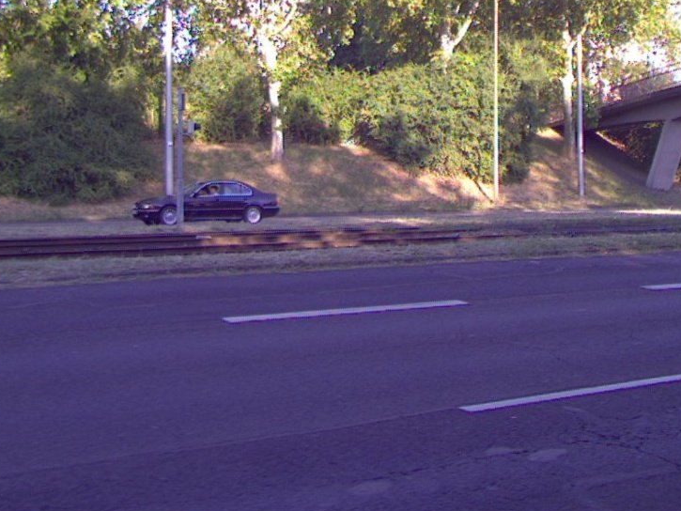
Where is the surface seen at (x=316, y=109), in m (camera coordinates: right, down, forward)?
(-1.30, -7.46, 48.48)

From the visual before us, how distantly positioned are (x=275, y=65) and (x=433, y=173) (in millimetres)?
9466

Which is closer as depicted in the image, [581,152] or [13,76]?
[13,76]

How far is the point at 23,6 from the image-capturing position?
42.2 m

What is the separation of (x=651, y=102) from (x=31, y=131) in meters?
34.8

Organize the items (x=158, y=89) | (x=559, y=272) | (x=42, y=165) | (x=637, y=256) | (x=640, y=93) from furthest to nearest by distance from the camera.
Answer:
(x=640, y=93), (x=158, y=89), (x=42, y=165), (x=637, y=256), (x=559, y=272)

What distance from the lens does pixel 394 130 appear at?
4658 cm

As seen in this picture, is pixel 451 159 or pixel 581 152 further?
pixel 581 152

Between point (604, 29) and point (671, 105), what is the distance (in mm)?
13870

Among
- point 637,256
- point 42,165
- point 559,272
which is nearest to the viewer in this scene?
point 559,272

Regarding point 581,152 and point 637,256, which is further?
point 581,152

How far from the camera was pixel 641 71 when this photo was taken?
60.8 meters

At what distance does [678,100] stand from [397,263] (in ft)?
142

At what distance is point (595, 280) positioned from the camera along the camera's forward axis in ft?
36.6

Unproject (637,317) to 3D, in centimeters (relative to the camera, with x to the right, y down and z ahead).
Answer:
(273, 54, 855)

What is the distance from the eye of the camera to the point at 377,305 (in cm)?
895

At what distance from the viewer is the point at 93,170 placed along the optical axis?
122ft

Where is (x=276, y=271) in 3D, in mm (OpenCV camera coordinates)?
(-770, 179, 11246)

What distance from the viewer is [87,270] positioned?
11.0m

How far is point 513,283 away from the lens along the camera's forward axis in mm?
10769

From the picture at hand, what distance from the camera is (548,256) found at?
13.4 m

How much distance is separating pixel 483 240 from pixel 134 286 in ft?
23.2

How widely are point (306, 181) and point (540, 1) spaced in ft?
71.2
